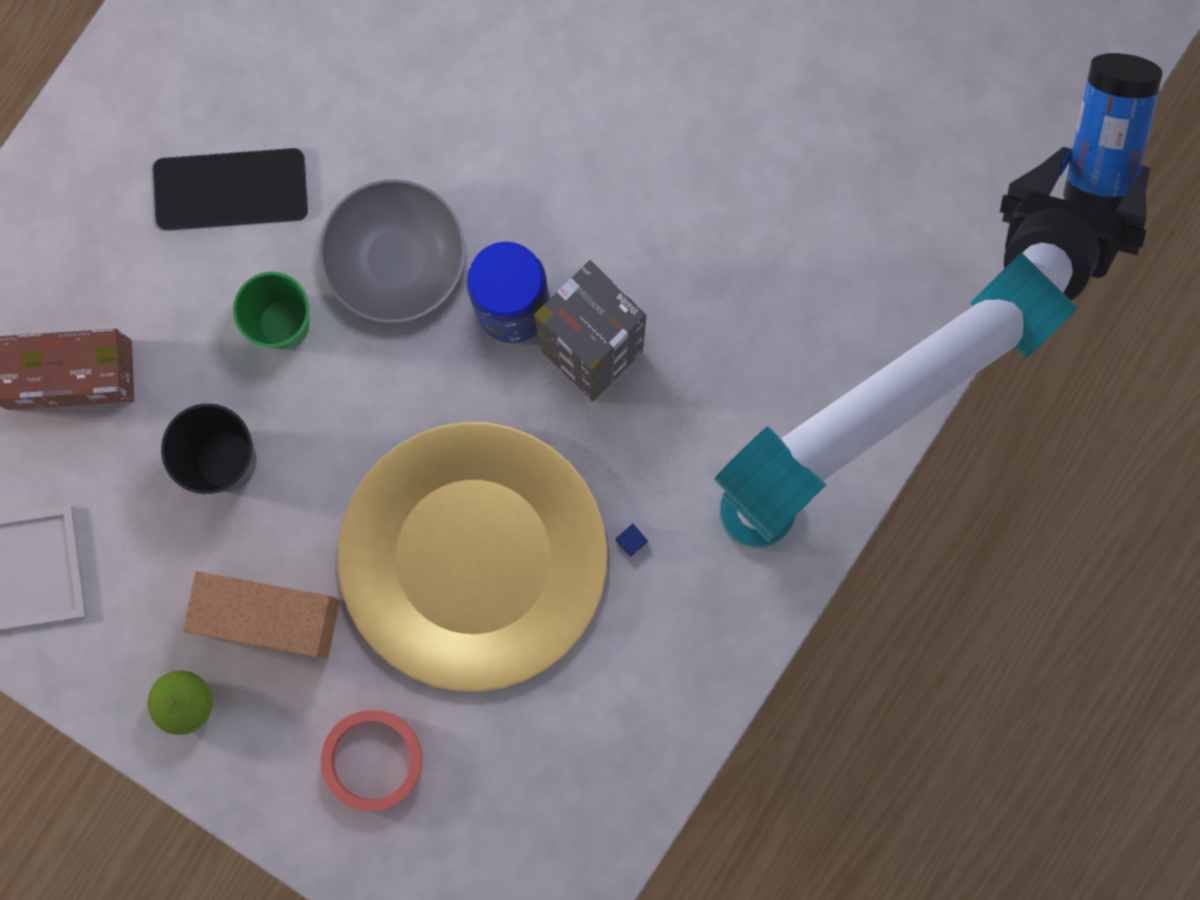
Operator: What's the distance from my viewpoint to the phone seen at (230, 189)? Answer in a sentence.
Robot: From where the picture was taken, the phone seen at (230, 189) is about 2.19 m away.
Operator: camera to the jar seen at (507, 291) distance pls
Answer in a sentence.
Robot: The range from the camera to the jar seen at (507, 291) is 2.03 m.
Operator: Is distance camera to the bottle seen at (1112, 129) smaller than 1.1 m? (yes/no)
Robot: no
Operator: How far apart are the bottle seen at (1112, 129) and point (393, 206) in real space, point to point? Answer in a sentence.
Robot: The distance separating the bottle seen at (1112, 129) and point (393, 206) is roughly 0.72 m.
